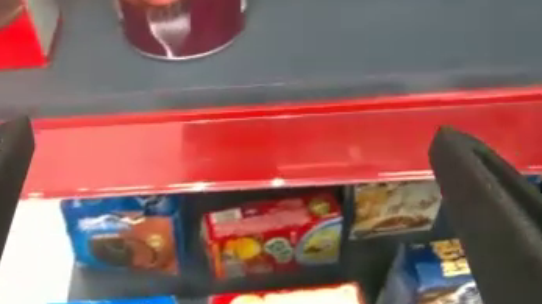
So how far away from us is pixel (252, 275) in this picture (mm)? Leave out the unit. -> 559
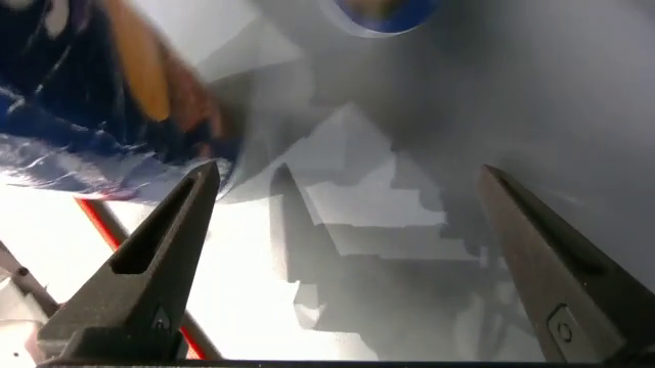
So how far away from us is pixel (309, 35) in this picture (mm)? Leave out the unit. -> 211
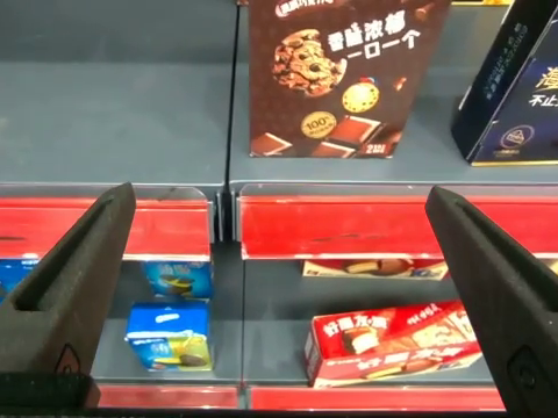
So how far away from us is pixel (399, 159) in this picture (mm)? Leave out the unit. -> 245
